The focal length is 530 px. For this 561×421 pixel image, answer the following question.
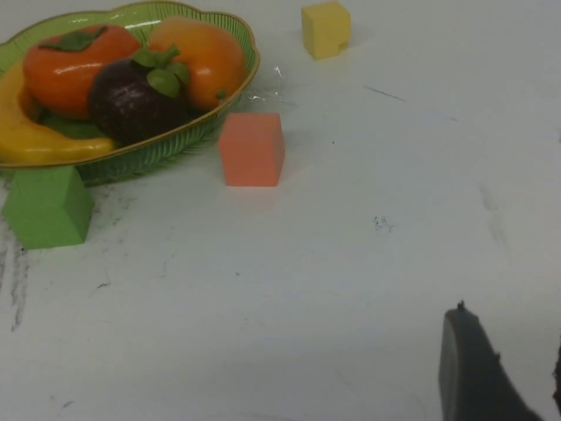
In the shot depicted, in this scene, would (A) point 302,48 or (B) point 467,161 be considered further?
(A) point 302,48

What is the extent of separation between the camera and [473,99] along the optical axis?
43.7 cm

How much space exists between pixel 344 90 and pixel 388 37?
0.357ft

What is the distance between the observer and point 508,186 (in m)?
0.356

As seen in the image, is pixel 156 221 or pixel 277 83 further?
pixel 277 83

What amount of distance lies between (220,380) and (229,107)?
21.4 centimetres

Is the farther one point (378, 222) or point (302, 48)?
point (302, 48)

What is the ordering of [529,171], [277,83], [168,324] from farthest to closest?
[277,83] > [529,171] > [168,324]

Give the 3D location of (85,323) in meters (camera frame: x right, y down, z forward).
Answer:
(-0.108, 0.062, 0.297)

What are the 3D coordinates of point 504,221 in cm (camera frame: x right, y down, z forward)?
(14.2, 0.7, 33.1)

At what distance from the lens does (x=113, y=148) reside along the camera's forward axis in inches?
15.09

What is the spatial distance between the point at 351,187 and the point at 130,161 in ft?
0.499

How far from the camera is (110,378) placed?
270 millimetres

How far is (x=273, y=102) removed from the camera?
0.456 metres

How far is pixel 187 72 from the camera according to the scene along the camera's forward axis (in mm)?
393

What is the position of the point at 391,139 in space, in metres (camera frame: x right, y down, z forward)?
(0.085, -0.055, 0.404)

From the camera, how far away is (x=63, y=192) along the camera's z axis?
0.327m

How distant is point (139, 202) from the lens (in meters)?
0.372

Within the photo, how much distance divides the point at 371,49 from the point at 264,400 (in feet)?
1.209

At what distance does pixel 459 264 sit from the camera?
308 millimetres

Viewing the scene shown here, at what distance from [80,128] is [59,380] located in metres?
0.228

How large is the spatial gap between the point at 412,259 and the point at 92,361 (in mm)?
186

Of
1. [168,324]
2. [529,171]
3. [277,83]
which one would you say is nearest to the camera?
[168,324]
